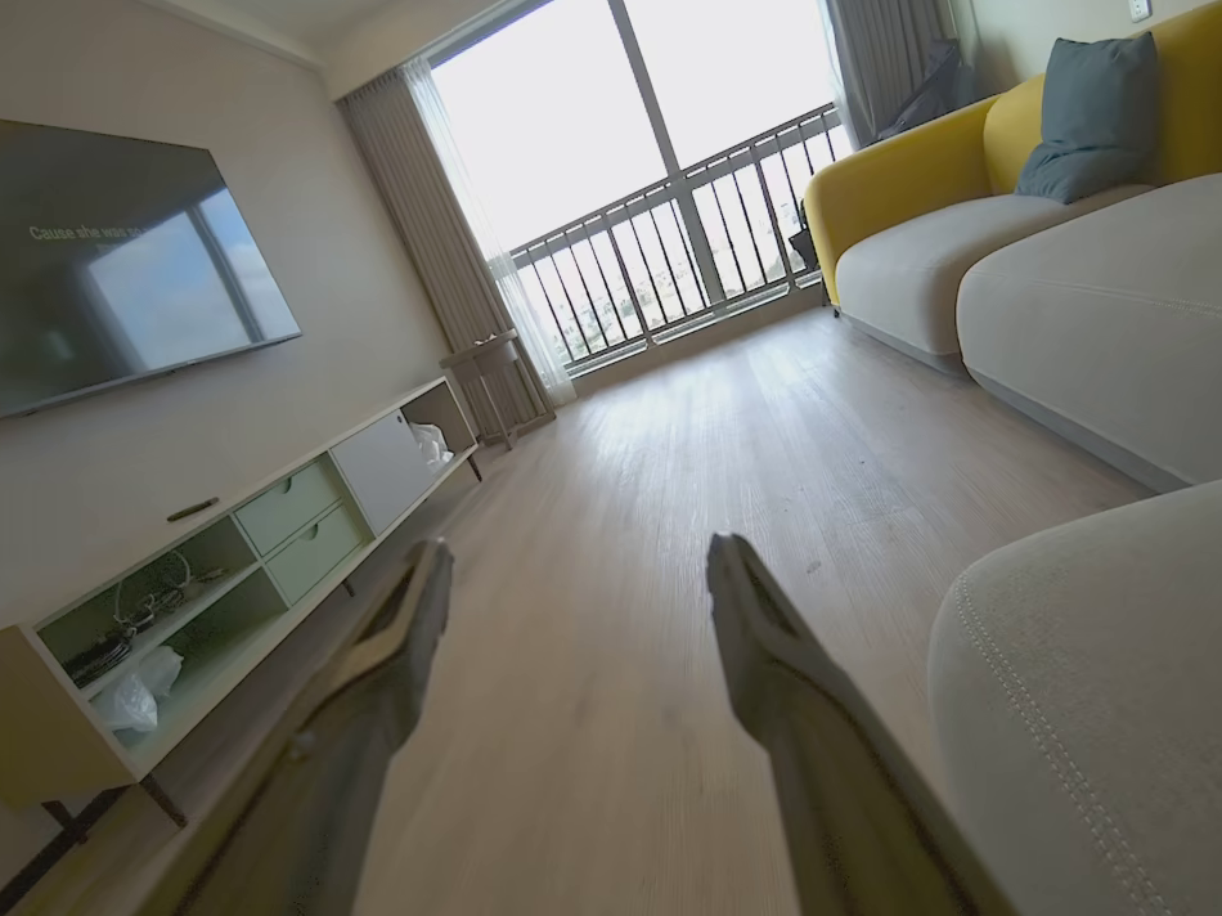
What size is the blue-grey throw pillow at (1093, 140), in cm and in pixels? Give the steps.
Real size ≈ 33.3 cm
Edges: (1082, 197), (1113, 39)
Size in the image = √((1113 − 1082)² + (197 − 39)²) = 161 px
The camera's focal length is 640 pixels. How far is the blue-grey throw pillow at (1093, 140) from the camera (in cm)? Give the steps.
Distance = focal length × real size ÷ size in the image = 640 × 33.3 ÷ 161 = 132.4 cm
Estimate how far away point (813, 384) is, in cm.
210.3
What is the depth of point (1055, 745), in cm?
32.1
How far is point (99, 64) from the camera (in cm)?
205.4
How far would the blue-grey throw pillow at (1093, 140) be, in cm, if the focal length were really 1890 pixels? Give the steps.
Distance = focal length × real size ÷ size in the image = 1890 × 33.3 ÷ 161 = 390.9 cm
